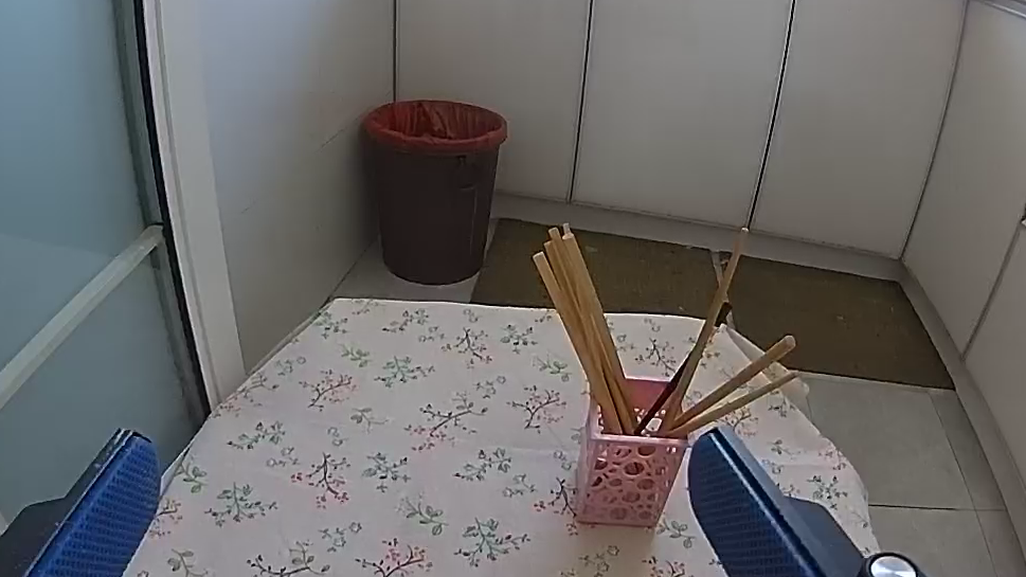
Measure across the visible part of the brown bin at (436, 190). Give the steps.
True span ≈ 37.6 cm
Opposite edges: (407, 281), (438, 100)
Span in pixels = √((438 - 407)² + (281 - 100)²) = 184 px
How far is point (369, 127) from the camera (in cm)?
117.5
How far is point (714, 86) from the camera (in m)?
1.188
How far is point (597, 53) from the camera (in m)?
1.227
